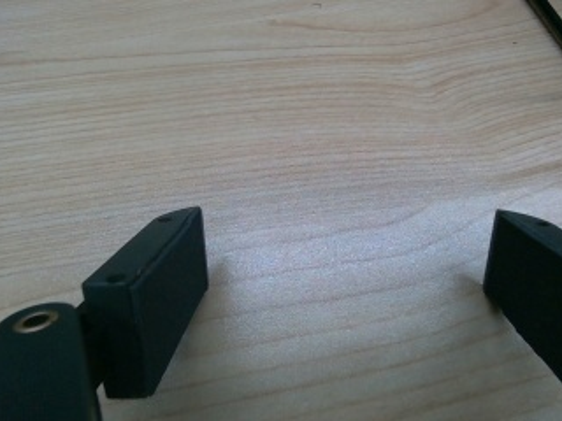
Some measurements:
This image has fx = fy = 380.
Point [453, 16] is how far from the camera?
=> 15.4 cm.
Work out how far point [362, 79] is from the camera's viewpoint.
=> 13.9 cm.
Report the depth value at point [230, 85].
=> 14.1 cm.
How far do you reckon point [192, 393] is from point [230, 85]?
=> 10.2 cm.
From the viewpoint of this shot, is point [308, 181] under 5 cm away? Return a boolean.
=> False
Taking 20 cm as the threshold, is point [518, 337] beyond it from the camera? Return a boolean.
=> False
